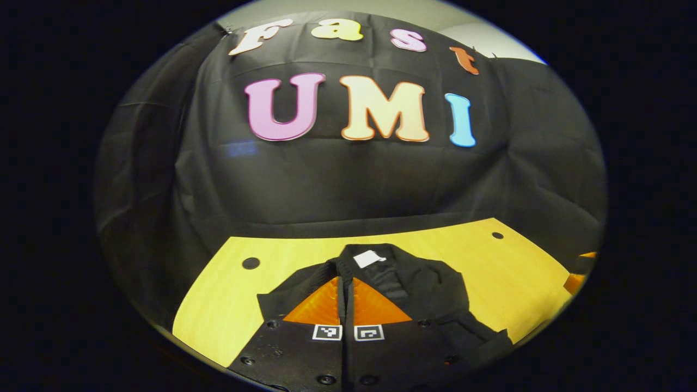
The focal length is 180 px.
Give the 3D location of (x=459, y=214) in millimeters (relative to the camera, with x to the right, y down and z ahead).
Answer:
(511, 87, 670)

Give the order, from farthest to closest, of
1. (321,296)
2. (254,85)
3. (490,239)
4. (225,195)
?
(225,195) → (254,85) → (490,239) → (321,296)

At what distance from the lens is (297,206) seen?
625mm

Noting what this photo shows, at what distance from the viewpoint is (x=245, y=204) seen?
0.606m

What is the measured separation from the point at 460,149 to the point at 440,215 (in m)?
0.337

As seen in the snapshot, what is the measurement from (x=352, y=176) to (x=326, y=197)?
0.413ft

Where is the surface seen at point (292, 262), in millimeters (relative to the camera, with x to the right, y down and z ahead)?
(-140, 184, 390)

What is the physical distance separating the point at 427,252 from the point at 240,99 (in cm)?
88.6

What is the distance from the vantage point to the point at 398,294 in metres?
0.273

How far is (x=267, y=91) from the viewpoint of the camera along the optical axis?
0.474 meters

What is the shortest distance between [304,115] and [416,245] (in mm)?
591

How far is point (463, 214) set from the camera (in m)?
0.664

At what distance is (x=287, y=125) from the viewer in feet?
1.733

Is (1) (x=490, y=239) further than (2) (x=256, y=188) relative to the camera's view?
No

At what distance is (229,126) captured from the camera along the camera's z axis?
1.658 feet

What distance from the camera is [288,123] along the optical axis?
526 mm

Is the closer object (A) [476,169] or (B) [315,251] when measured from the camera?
(B) [315,251]
